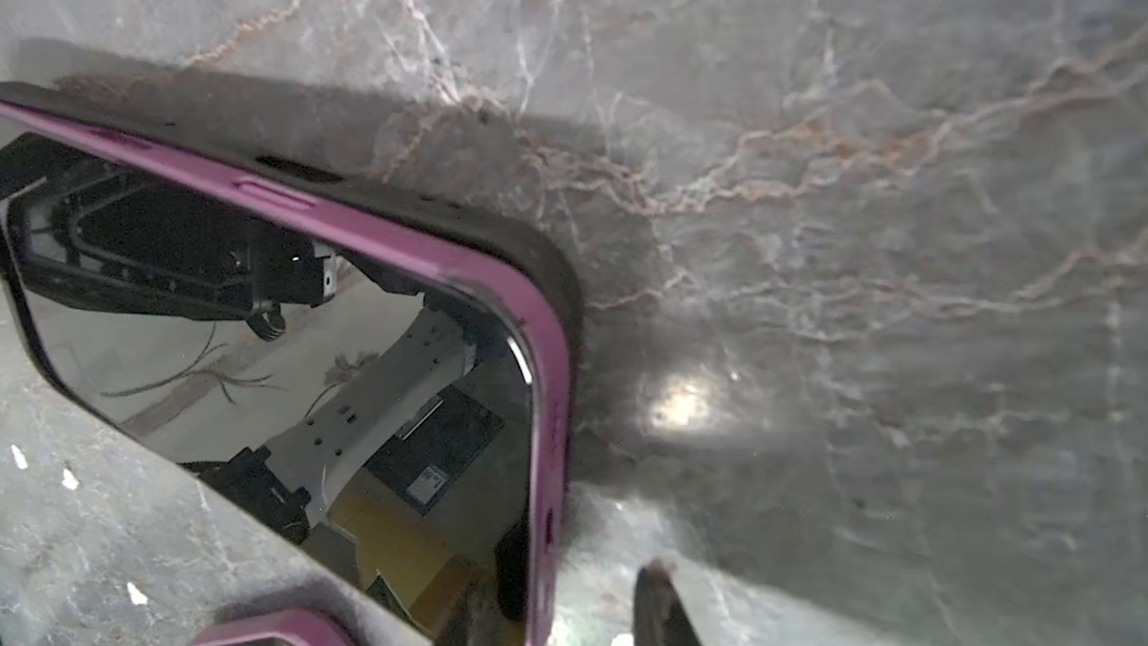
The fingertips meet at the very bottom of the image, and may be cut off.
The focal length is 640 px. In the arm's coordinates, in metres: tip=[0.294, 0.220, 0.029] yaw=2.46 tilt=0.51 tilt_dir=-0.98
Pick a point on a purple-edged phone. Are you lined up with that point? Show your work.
Purple-edged phone: pixel (321, 334)
Where the gripper would land: (606, 531)
Gap right in the picture: about -0.048 m
Gap up in the picture: about 0.029 m
Picture right, in the arm's axes = (cos(yaw), sin(yaw)) = (cos(2.46), sin(2.46)) = (-0.777, 0.630)
Picture up, in the arm's axes = (-sin(yaw), cos(yaw)) = (-0.630, -0.777)
Move = gap right * picture right + gap up * picture up = -0.048 * (-0.777, 0.630) + 0.029 * (-0.630, -0.777) = (0.019, -0.053) m
Goal = tip + move = (0.294, 0.220) + (0.019, -0.053) = (0.313, 0.167) m
Length of the move = sqrt(0.019^2 + (-0.053)^2) = 0.056 m
Lined up (within 0.02 m)? 0.056 >= 0.02, so no
